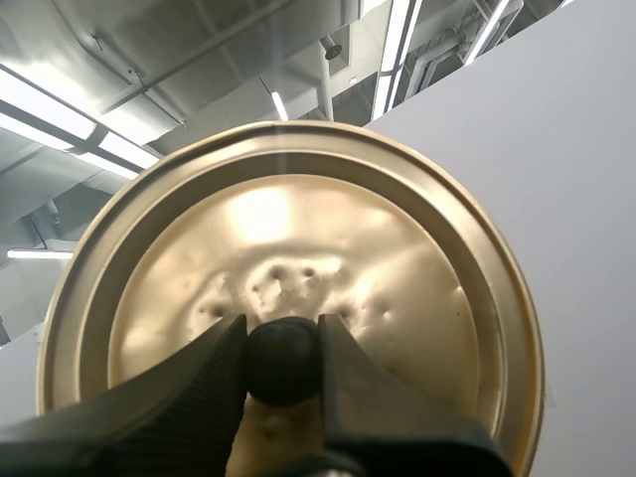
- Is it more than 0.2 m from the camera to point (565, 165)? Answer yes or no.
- yes
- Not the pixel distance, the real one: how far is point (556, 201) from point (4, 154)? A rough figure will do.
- ~2.6 m
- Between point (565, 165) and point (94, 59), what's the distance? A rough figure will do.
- It's about 2.0 m.
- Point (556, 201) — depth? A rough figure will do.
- 0.5 m from the camera.
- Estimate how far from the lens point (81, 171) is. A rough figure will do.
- Approximately 2.4 m.
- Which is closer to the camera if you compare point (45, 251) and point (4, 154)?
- Point (4, 154) is nearer the lens.
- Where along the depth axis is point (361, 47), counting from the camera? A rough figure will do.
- That's 2.9 m.
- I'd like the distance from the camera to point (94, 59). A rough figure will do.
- That's 1.8 m.
